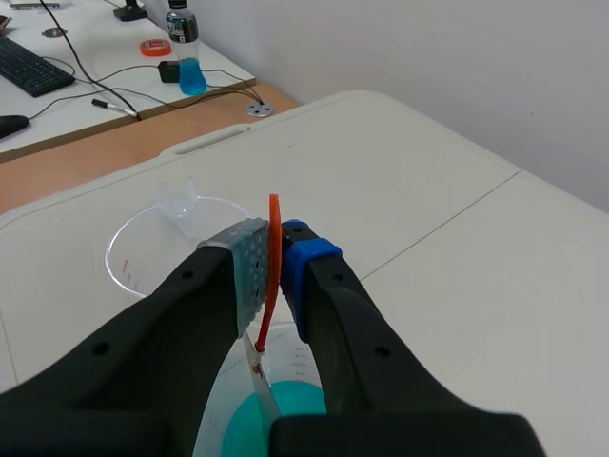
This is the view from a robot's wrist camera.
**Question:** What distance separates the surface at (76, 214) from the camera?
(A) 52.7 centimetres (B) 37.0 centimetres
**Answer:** B

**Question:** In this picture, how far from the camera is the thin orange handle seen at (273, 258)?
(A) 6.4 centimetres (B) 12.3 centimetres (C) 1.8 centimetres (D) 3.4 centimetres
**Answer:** B

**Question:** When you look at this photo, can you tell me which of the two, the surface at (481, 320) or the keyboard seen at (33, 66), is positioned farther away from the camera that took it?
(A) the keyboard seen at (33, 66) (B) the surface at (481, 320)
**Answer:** A

